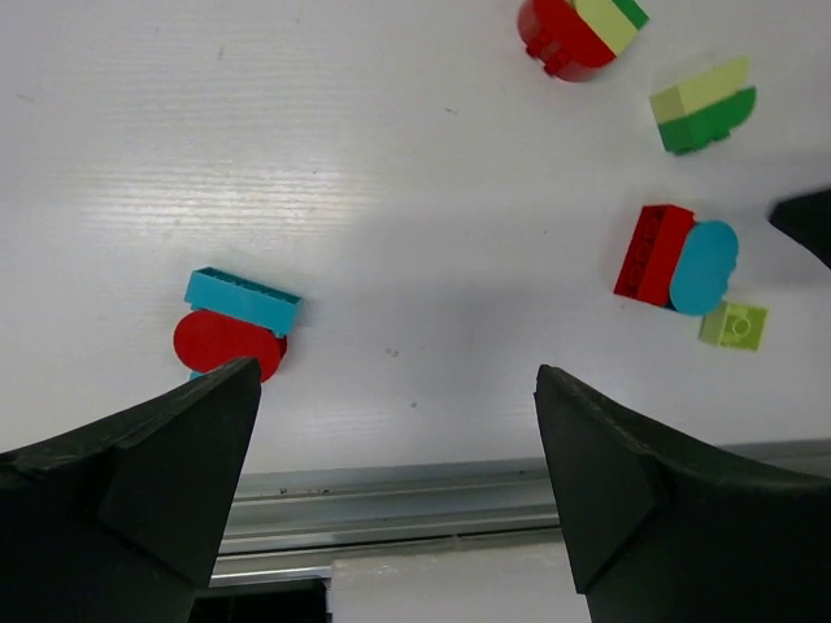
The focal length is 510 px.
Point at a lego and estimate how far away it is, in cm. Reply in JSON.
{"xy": [734, 325], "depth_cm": 34.6}
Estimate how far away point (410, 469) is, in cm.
36.3
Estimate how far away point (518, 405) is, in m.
0.361
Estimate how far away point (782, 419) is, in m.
0.387
